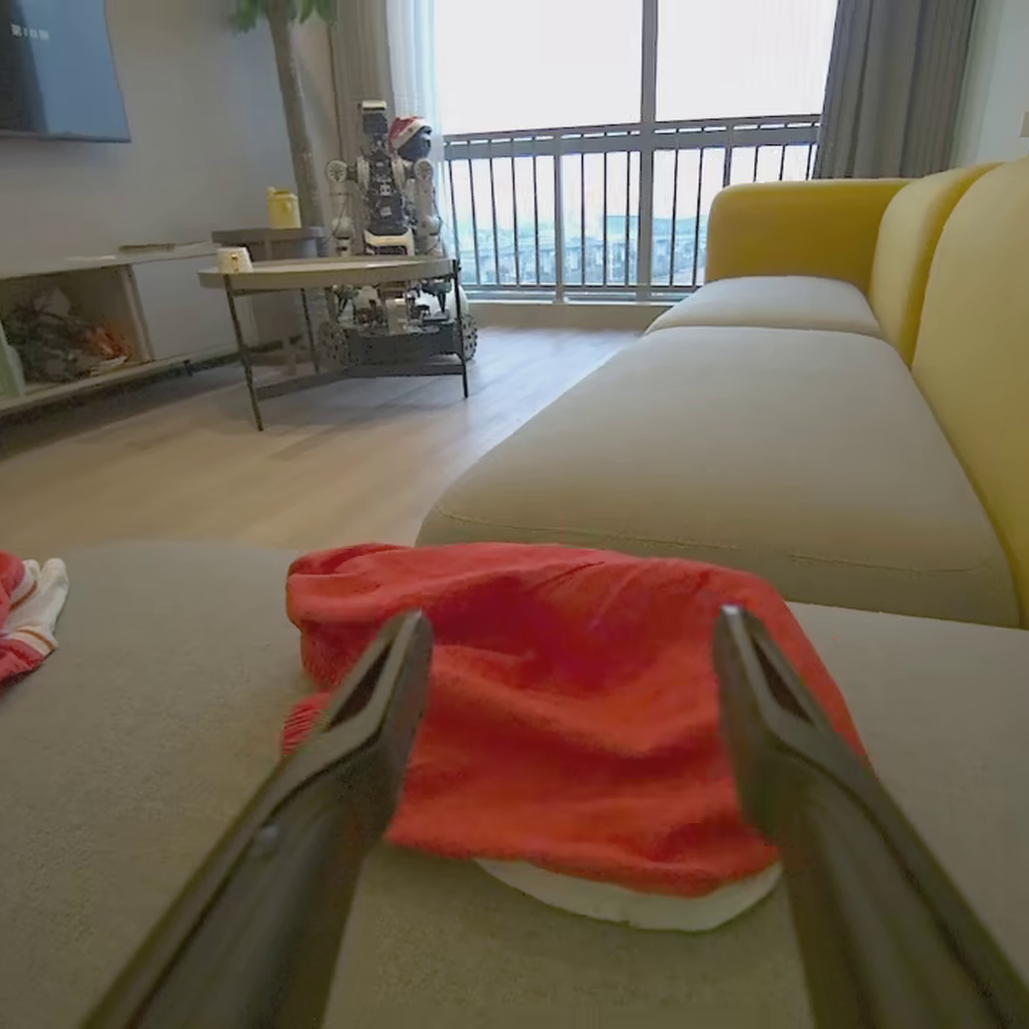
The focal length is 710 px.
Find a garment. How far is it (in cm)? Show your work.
Pixel: (559, 715)
Edges: (546, 904), (589, 549)
Size in pixels = sqrt((589 - 546)^2 + (904 - 549)^2) = 358 px
True size ≈ 12.9 cm
Depth = focal length * true size / size in pixels = 710 * 12.9 / 358 = 25.6 cm
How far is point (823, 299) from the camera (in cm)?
174.5
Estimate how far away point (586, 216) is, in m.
3.347
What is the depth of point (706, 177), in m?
3.140
